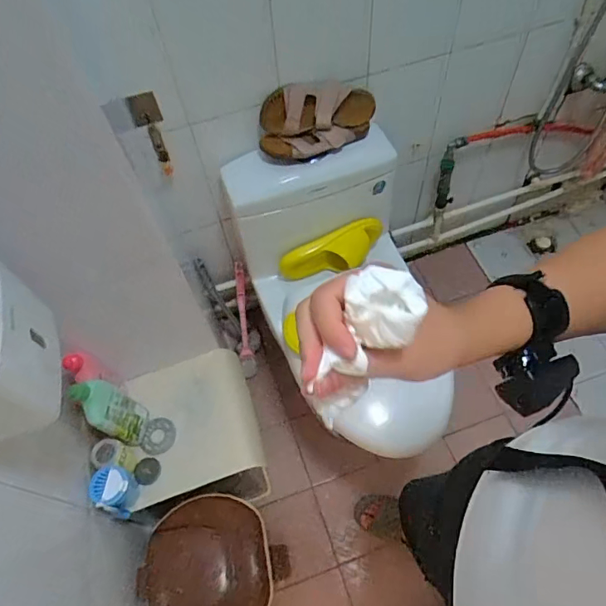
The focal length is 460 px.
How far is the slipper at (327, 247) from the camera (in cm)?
115.2
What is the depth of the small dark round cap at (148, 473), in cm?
98.6
